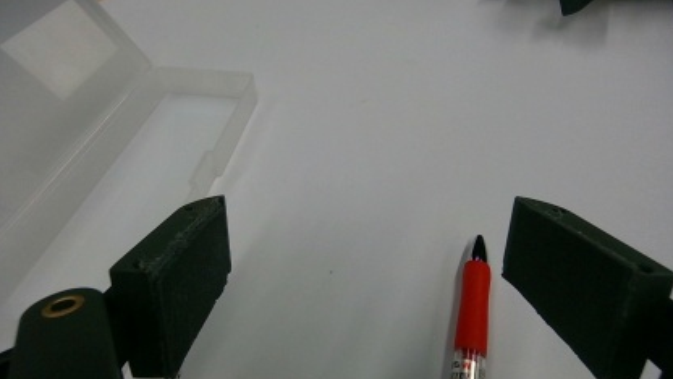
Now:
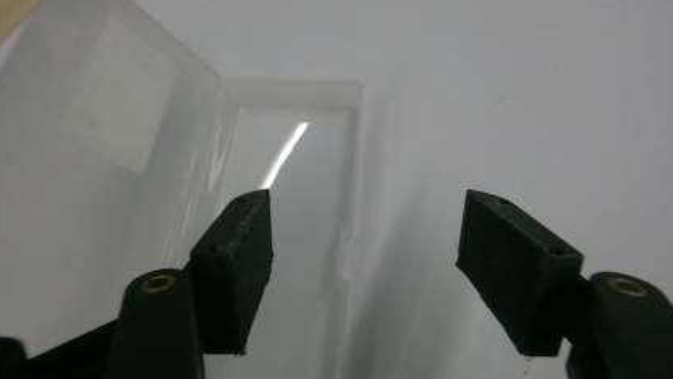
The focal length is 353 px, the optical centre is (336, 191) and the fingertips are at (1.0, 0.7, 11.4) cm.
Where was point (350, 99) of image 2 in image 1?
[243, 91]
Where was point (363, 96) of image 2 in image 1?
[254, 90]
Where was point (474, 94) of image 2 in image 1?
[341, 95]
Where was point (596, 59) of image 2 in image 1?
[438, 83]
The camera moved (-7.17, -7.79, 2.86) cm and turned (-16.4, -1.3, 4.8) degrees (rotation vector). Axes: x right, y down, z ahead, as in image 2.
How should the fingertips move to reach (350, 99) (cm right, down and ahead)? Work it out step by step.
In image 1: (243, 91)
Lens distortion: small
Without the rotation = (243, 91) rotated by (16.4, 1.3, -4.8) degrees = (226, -21)
Disparity in x = 226 - 350 = -124 px
Pixels from centre = 226 - 336 = -110 px
Depth = (focal length * move right - pixels from centre * move ahead) / disparity = (353 * (-7.17) - (-110) * 2.86) / (-124) = (-2531.01 - (-314.6)) / (-124) = -2216.41 / (-124) = 17.9 cm
Right of the camera = (x - centre x) * depth / focal length = (350 - 336) * 17.9 / 353 = 0.7 cm
Down from the camera = (y - centre y) * depth / focal length = (99 - 191) * 17.9 / 353 = -4.7 cm
From the fingertips = (right, down, depth) - fingertips = (0.7, -4.7, 17.9) - (1.0, 0.7, 11.4) = (-0.3, -5.4, 6.5) cm
Between the fingers? no
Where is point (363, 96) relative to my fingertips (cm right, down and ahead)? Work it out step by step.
In image 1: (254, 90)
Lens distortion: small
Without the rotation = (254, 90) rotated by (16.4, 1.3, -4.8) degrees = (238, -23)
Disparity in x = 238 - 363 = -125 px
Pixels from centre = 238 - 336 = -98 px
Depth = (focal length * move right - pixels from centre * move ahead) / disparity = (353 * (-7.17) - (-98) * 2.86) / (-125) = (-2531.01 - (-280.28)) / (-125) = -2250.73 / (-125) = 18.0 cm
Right of the camera = (x - centre x) * depth / focal length = (363 - 336) * 18.0 / 353 = 1.4 cm
Down from the camera = (y - centre y) * depth / focal length = (96 - 191) * 18.0 / 353 = -4.8 cm
From the fingertips = (right, down, depth) - fingertips = (1.4, -4.8, 18.0) - (1.0, 0.7, 11.4) = (0.4, -5.5, 6.6) cm
Between the fingers? no
